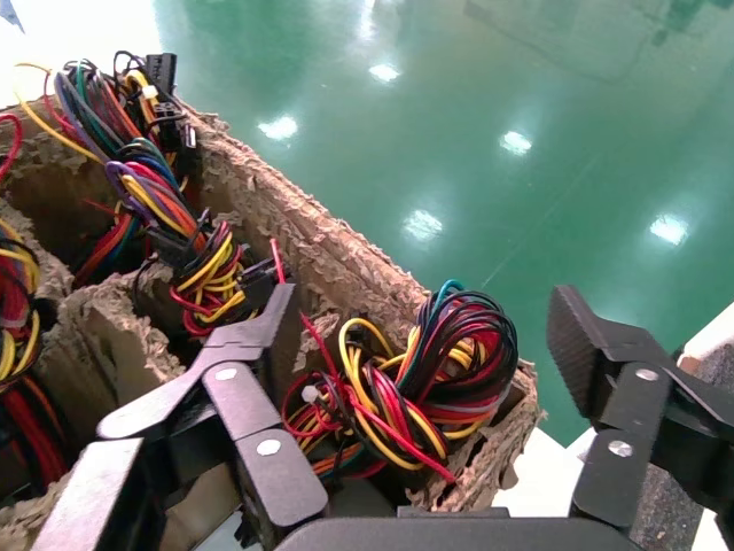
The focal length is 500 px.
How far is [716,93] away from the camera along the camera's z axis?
2.13 m

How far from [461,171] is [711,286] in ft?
2.79

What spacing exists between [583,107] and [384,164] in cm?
93.3

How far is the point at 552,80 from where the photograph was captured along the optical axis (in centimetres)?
209.9

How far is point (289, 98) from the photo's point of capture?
6.110ft

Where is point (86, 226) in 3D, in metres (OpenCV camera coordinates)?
(-0.151, -0.026, 0.277)

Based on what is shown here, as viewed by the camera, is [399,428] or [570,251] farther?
[570,251]

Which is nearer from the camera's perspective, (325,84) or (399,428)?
(399,428)

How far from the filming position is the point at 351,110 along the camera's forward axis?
6.059ft

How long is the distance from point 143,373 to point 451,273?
126.4 centimetres

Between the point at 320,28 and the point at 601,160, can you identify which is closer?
the point at 601,160

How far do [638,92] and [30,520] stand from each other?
2.47 m

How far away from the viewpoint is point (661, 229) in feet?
5.21

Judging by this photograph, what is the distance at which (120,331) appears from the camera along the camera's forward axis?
19.8cm

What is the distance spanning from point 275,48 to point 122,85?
2022mm

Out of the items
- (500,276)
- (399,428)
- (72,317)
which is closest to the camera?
(399,428)

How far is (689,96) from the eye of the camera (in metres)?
2.10

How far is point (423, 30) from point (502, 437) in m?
2.42

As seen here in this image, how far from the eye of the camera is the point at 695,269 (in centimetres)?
149.0

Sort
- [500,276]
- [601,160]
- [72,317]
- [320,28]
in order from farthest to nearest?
[320,28] → [601,160] → [500,276] → [72,317]

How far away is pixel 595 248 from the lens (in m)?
1.52

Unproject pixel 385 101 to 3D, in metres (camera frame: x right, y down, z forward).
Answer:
(0.074, -0.659, 1.902)

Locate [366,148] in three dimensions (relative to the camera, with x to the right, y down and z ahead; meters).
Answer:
(0.000, -0.435, 1.726)
